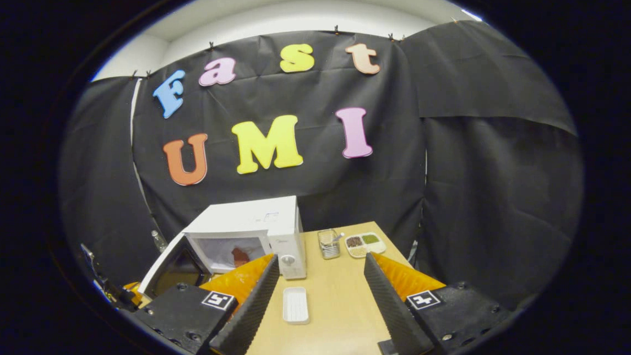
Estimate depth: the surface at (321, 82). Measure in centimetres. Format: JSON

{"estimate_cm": 86.0}

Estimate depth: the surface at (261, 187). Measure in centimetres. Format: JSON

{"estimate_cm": 93.5}

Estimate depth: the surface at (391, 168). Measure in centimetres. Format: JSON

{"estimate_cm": 96.0}

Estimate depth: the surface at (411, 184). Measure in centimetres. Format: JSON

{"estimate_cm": 99.4}

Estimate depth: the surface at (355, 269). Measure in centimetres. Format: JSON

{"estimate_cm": 56.2}

